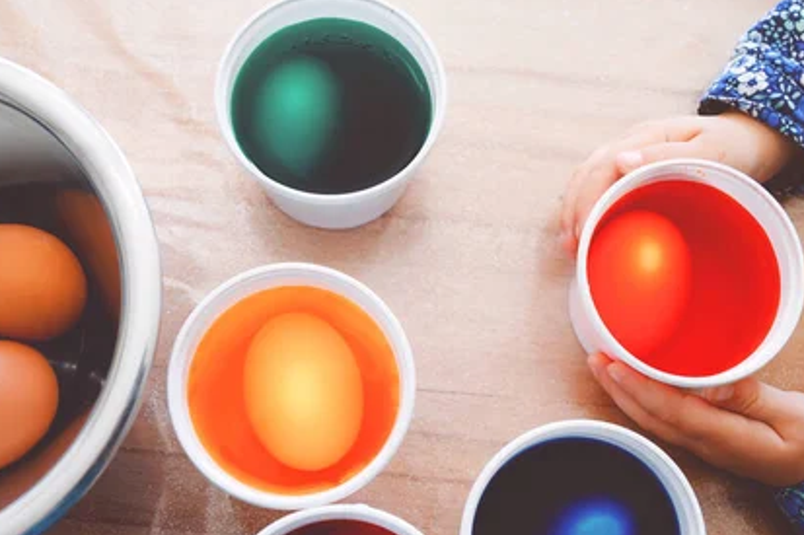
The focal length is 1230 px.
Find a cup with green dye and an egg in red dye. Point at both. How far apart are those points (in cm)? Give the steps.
Cup with green dye: at (331, 104), depth ≈ 47.7 cm
Egg in red dye: at (639, 279), depth ≈ 46.4 cm
Offset in the image plane ≈ 13.6 cm
Depth offset = 47.7 - 46.4 = 1.3 cm
Total distance = √(offset in the image plane² + depth offset²) = √(13.6² + 1.3²) = 13.7 cm
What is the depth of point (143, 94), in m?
0.497
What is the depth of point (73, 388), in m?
0.453
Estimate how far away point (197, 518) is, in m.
0.468
